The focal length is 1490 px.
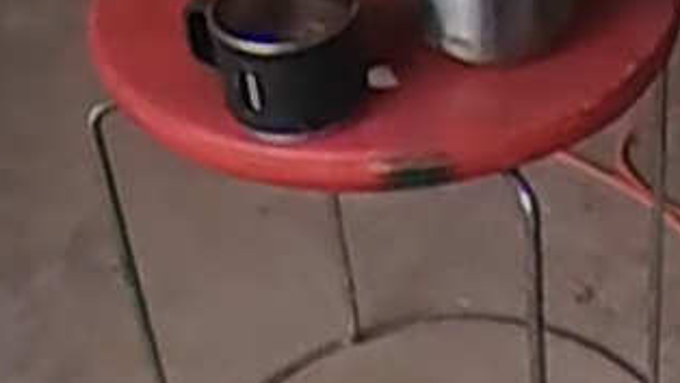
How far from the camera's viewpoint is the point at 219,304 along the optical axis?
4.227 feet

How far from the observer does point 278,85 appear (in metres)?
0.681

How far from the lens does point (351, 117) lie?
706 mm

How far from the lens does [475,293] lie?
4.281 ft

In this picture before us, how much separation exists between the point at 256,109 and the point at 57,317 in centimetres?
65.8

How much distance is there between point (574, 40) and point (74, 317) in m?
0.689

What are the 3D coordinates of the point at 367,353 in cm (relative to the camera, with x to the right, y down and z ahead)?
(2.3, 13.4, 123.7)

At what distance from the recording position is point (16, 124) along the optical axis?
1.603 metres

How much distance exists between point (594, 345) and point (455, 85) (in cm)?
54.6

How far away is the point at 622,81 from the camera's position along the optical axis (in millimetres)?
742

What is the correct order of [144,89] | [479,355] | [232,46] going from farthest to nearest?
[479,355] > [144,89] > [232,46]

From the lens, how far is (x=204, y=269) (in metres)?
1.288

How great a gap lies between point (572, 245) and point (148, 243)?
0.370 meters

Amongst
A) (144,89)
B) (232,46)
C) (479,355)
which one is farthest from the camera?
(479,355)

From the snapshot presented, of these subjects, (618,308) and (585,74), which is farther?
(618,308)

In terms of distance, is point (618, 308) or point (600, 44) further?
point (618, 308)

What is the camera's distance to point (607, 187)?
4.519 feet

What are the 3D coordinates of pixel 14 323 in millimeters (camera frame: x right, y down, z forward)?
(-275, 112, 1297)

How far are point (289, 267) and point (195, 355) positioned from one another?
112mm

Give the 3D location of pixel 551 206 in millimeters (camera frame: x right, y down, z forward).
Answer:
(196, 14, 1372)

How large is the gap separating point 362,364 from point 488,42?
55.5 cm

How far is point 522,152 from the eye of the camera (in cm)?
71.2

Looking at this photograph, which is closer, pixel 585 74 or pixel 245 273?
pixel 585 74
